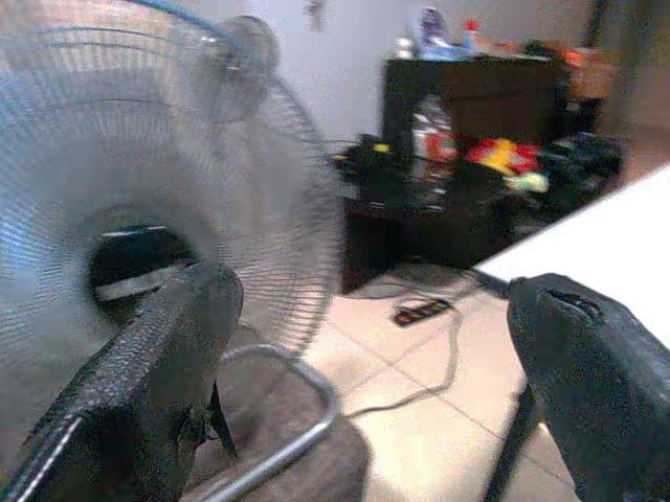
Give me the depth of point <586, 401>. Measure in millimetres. Around 72 millimetres
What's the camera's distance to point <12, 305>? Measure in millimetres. Around 280 millimetres
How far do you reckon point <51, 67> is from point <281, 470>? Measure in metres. Around 0.477 metres
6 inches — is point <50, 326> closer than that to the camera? No
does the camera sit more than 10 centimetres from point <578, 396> No
